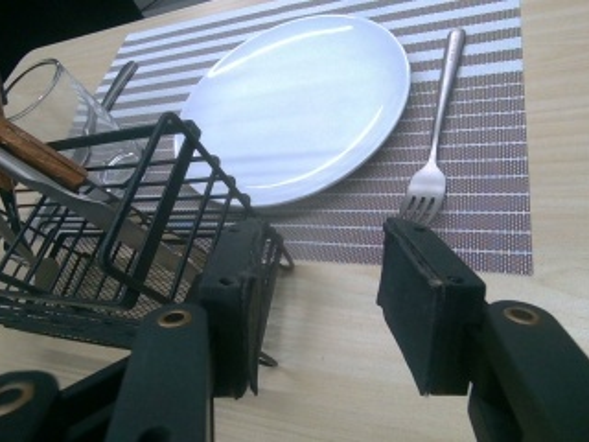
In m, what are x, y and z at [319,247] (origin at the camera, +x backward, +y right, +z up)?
(-0.267, 0.016, -0.018)

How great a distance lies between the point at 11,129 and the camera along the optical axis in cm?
18.7

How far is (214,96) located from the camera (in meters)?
0.37

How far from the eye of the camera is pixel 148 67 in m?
0.46

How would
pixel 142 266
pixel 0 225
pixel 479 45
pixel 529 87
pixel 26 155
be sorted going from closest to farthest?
pixel 142 266
pixel 26 155
pixel 0 225
pixel 529 87
pixel 479 45

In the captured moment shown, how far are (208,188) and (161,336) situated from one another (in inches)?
4.46

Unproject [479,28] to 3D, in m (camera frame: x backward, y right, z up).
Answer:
(-0.312, 0.144, 0.150)

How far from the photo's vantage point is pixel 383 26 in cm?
35.1

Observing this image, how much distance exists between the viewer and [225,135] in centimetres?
34.6

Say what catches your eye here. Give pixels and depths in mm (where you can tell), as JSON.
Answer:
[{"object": "fork", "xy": [431, 185], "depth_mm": 256}, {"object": "basket", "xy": [81, 249]}]

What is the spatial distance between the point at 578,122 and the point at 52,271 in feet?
1.16

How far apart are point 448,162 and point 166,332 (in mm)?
237

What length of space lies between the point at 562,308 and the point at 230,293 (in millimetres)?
196

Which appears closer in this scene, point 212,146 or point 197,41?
point 212,146

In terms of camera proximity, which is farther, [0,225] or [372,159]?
[372,159]

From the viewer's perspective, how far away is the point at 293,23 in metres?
0.37

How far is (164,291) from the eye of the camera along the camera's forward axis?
0.29 meters

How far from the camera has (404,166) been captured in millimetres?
275
